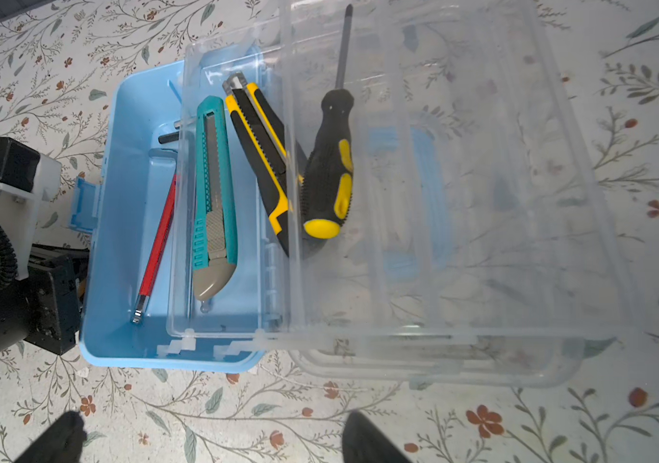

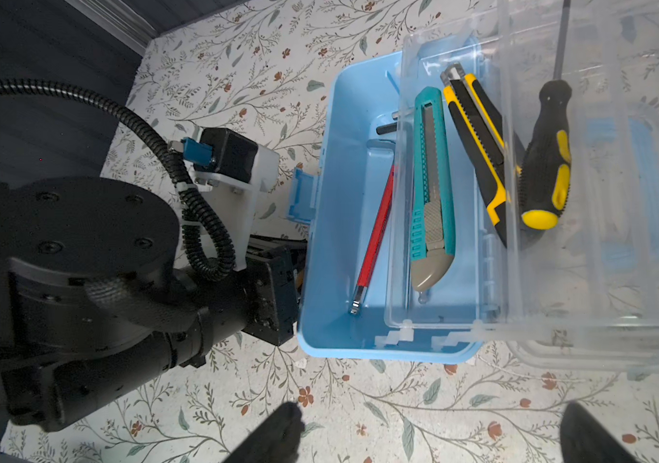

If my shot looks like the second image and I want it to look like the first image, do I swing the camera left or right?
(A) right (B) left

A

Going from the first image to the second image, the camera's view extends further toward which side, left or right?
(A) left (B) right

A

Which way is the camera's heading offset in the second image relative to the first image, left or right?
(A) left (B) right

A

